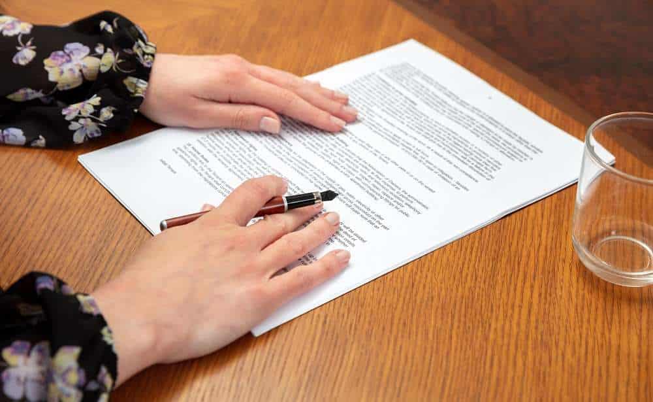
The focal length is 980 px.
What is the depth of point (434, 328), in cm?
56.2
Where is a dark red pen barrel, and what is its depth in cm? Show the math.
Location: (191, 217)
Edges: (160, 224), (285, 204)
Size in the image = √((285 - 160)² + (224 - 204)²) = 127 px
True size ≈ 7.7 cm
Depth = focal length × true size / size in the image = 980 × 7.7 / 127 = 59.4 cm
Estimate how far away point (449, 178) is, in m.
0.654
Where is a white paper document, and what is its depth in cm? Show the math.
Location: (373, 165)
Edges: (102, 185), (580, 146)
Size in the image = √((580 - 102)² + (185 - 146)²) = 480 px
True size ≈ 32.5 cm
Depth = focal length × true size / size in the image = 980 × 32.5 / 480 = 66.4 cm
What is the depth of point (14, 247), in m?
0.593
